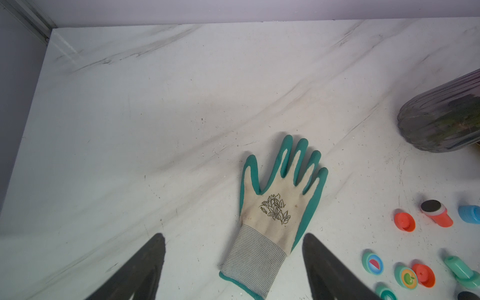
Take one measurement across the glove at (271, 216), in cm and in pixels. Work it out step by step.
Actual size ≈ 10.2 cm
Opposite edges: (239, 206), (306, 227)
Size in pixels = sqrt((306 - 239)^2 + (227 - 206)^2) = 70 px
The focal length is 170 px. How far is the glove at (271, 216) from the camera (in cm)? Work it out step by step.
Distance = focal length * actual size / size in pixels = 170 * 10.2 / 70 = 24.8 cm
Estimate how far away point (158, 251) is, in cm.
8.3
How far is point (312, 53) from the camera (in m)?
0.361
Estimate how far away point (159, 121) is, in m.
0.298
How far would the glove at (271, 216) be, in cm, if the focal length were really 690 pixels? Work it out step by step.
Distance = focal length * actual size / size in pixels = 690 * 10.2 / 70 = 100.5 cm
